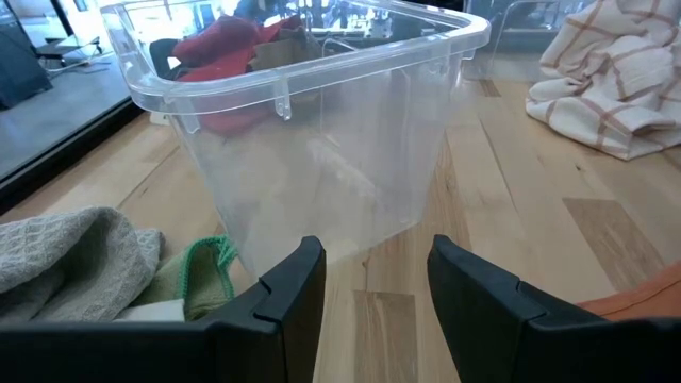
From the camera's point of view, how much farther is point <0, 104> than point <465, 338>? ~281.8 cm.
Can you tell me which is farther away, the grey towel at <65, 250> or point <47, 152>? Point <47, 152>.
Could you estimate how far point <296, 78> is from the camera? ~13.0 cm.
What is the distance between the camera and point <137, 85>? ~11.9 cm.
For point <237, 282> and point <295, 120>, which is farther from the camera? Point <237, 282>.
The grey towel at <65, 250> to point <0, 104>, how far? ~396.4 cm.
